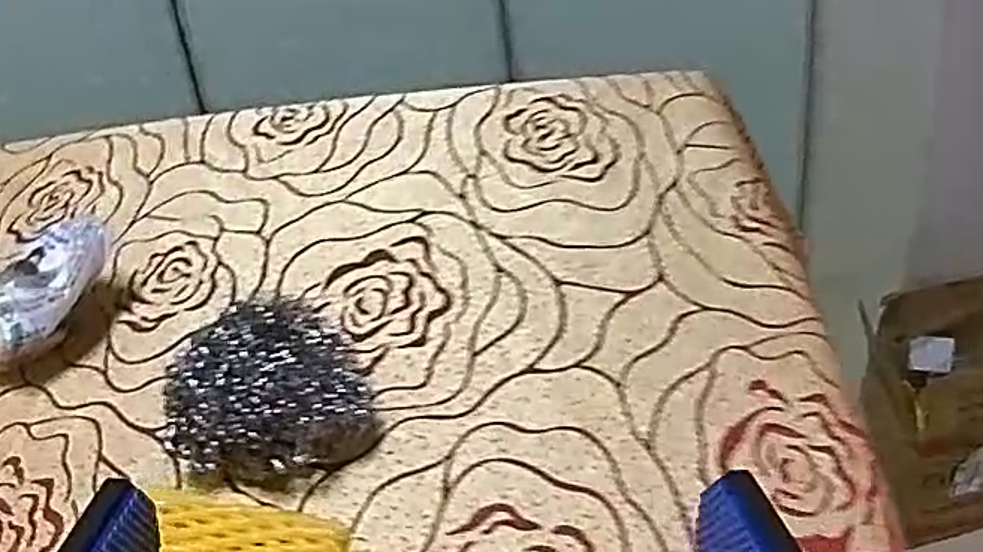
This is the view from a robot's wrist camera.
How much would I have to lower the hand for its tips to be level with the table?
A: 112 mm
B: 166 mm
A: 112 mm
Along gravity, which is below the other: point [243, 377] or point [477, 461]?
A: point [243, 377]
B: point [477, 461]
B: point [477, 461]
